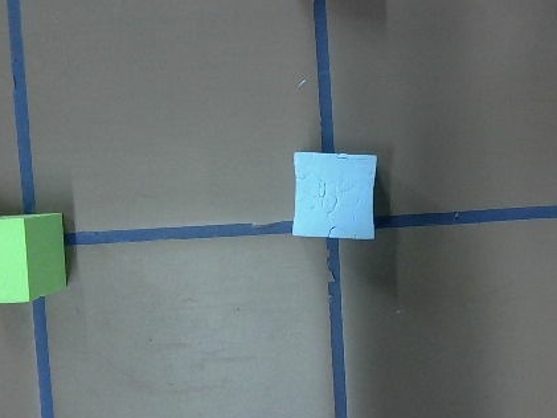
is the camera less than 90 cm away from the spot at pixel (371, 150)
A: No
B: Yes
B
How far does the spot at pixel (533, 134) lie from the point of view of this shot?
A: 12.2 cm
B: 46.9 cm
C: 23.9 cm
B
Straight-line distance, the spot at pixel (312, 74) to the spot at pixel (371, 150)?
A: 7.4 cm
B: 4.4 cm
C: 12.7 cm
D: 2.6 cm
A
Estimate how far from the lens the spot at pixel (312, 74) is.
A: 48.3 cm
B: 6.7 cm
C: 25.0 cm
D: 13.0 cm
A
